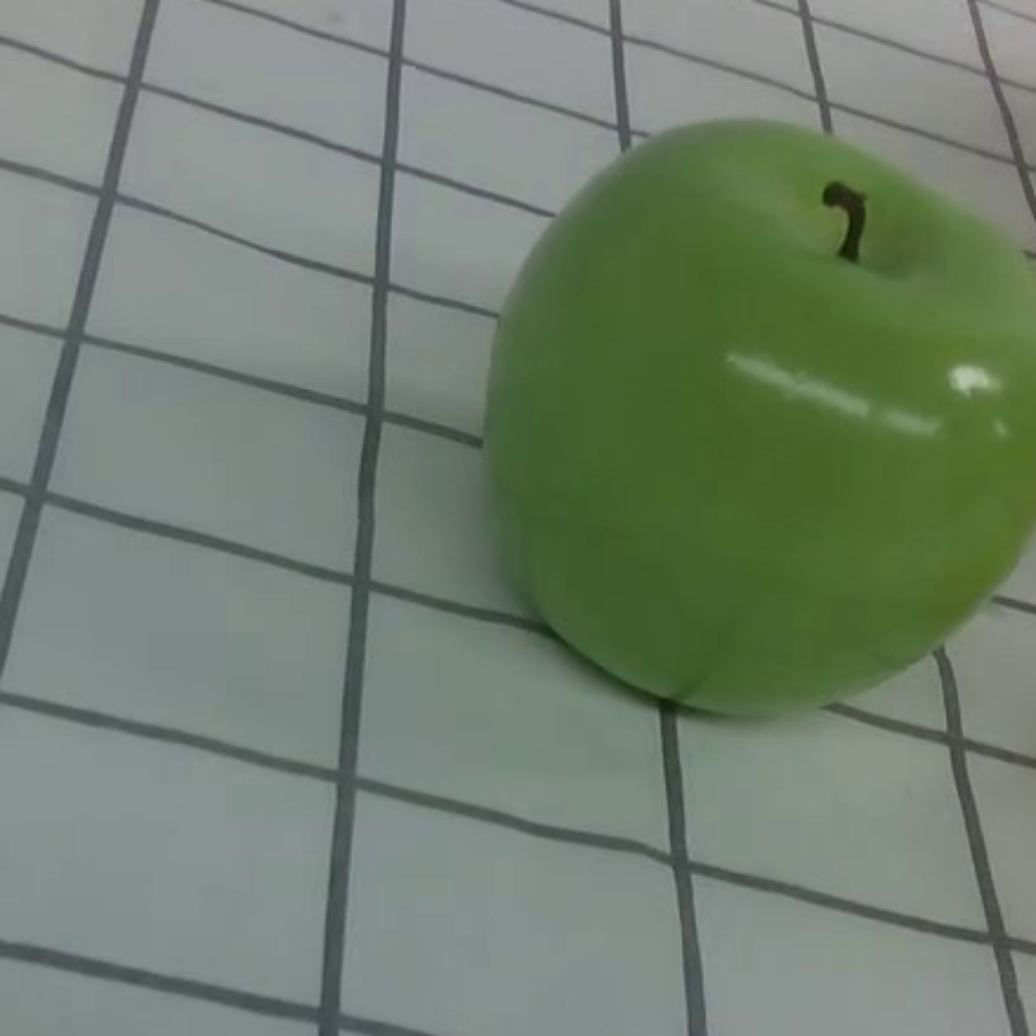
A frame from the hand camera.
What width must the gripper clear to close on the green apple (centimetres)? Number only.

7.6

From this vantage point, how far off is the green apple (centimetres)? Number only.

26.3

